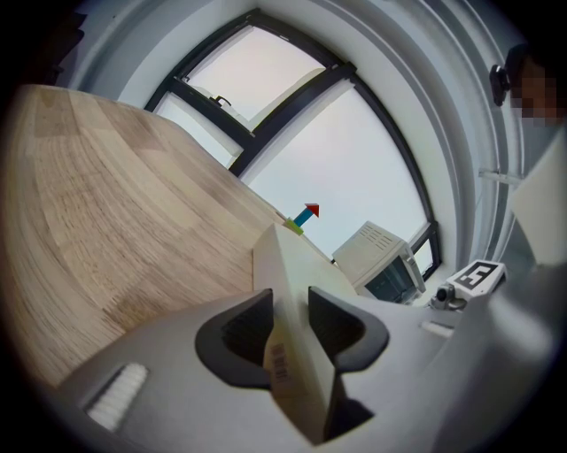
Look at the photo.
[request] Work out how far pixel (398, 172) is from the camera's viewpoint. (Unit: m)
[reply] Estimated at 0.85 m.
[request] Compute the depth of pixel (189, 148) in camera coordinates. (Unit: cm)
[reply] Roughly 32 cm from the viewpoint.
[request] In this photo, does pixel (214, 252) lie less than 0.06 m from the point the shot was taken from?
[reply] No.
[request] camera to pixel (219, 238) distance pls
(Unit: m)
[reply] Pixel (219, 238) sits about 0.17 m away.
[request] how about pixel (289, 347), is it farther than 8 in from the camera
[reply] No.
